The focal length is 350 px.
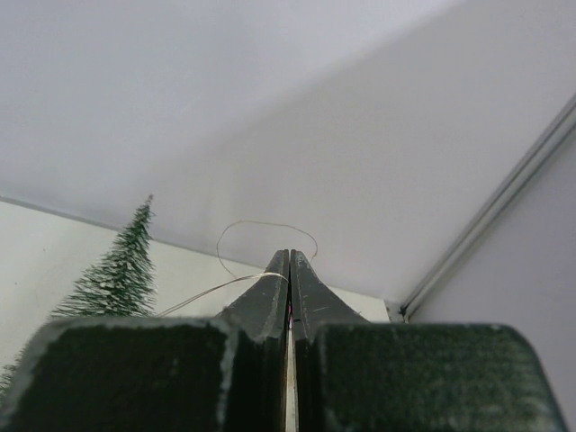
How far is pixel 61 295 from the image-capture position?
0.569 metres

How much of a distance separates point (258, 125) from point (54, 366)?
60.6cm

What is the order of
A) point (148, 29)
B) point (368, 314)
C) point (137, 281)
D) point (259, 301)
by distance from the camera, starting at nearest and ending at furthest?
1. point (259, 301)
2. point (137, 281)
3. point (148, 29)
4. point (368, 314)

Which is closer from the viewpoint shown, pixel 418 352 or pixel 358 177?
pixel 418 352

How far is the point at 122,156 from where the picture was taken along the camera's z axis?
2.116 ft

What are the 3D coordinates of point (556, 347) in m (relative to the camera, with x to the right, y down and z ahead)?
(0.398, 0.195, 0.523)

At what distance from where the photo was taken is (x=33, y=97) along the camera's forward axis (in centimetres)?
58.4

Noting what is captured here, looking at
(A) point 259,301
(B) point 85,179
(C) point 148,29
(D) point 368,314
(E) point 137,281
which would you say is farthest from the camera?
(D) point 368,314

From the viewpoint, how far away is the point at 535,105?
593 millimetres

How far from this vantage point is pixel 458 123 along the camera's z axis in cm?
61.0

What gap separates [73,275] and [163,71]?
380mm

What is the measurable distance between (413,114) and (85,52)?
0.540 meters

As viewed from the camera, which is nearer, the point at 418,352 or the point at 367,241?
the point at 418,352

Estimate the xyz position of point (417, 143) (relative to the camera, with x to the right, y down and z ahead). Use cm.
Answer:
(22.4, -13.4, 63.0)

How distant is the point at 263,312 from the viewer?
0.082m

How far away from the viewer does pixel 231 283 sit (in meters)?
0.724

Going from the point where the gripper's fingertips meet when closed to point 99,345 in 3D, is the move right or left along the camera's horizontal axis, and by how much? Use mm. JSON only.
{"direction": "left", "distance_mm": 17}

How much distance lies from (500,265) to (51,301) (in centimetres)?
79.1

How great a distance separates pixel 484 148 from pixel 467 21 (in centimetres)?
22.3

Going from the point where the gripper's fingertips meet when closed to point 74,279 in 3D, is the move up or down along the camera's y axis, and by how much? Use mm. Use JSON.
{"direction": "down", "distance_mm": 89}

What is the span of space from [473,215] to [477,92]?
0.852 feet

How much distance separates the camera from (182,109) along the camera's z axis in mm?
594

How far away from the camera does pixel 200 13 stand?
1.672 feet

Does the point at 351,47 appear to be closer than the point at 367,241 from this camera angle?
Yes

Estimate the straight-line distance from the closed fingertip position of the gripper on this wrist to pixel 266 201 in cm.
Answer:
55.6

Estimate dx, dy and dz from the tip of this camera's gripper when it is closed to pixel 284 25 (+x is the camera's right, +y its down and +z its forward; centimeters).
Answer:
(-1.0, -30.3, 36.9)

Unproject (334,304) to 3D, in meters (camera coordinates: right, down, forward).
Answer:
(0.011, 0.022, 0.088)
